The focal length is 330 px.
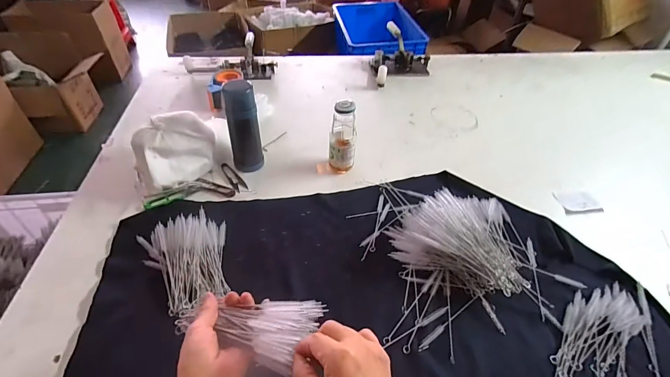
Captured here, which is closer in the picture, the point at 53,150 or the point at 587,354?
the point at 587,354

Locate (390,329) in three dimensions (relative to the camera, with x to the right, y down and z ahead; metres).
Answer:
(0.085, 0.219, 0.515)

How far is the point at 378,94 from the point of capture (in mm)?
1045

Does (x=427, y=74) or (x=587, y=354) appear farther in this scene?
(x=427, y=74)

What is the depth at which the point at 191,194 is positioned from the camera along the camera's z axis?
2.276ft

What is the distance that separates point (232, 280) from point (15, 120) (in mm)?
1750

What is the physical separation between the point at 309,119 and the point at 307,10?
1.508m

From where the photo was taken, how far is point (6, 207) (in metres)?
0.914

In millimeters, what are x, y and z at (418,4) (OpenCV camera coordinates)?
(566, -1245, 2250)

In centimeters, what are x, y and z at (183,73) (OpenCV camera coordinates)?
(-48.7, -36.9, 107.1)

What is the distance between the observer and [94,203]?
66.8cm

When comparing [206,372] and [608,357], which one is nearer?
[206,372]

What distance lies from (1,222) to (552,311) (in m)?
1.357

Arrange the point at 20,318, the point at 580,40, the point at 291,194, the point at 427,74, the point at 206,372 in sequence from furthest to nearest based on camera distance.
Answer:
1. the point at 580,40
2. the point at 427,74
3. the point at 291,194
4. the point at 20,318
5. the point at 206,372

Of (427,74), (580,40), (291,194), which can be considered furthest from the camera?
(580,40)

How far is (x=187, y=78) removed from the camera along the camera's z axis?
1077 mm

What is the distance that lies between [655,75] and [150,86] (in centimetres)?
190.1

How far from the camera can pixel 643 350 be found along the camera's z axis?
0.513m

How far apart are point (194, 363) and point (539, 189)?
2.558ft

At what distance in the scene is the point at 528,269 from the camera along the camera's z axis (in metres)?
0.583

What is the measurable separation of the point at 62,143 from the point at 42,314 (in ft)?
5.805

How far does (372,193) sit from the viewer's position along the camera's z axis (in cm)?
72.9

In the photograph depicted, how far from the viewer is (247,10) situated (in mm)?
2056
